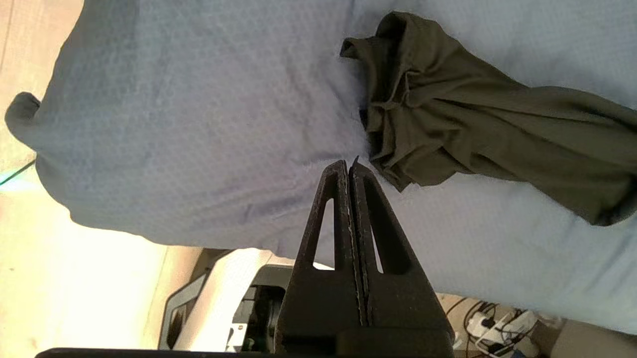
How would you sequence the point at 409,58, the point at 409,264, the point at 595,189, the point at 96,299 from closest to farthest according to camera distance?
1. the point at 409,264
2. the point at 409,58
3. the point at 595,189
4. the point at 96,299

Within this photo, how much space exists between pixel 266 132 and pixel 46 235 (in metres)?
0.80

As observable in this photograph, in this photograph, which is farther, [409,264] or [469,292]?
[469,292]

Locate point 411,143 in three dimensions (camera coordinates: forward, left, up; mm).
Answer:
(287, -85, 37)

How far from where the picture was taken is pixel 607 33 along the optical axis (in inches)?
13.94

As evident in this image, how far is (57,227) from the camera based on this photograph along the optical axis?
77.8cm

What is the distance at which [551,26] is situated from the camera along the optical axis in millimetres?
334

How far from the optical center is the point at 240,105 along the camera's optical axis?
0.27 metres

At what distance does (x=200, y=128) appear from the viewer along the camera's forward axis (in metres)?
0.27

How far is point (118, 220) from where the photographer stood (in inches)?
11.88

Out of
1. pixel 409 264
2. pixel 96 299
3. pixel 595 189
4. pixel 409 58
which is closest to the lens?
pixel 409 264

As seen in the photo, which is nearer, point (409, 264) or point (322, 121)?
point (409, 264)

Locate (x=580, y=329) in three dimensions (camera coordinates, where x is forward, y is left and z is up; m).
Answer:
(1.275, -1.070, -0.583)

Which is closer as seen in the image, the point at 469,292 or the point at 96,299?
the point at 469,292

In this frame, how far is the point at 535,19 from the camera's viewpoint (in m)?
0.33

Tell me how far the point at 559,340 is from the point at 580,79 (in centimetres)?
144.9

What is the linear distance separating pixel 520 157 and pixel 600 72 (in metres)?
0.16

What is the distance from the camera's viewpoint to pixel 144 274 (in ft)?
2.83

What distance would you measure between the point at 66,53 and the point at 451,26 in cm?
34.5

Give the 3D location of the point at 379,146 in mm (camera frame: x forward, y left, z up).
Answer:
(301, -60, 36)

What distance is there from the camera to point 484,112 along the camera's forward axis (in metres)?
0.30

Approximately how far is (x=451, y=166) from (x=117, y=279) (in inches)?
34.47

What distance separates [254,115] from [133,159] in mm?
109
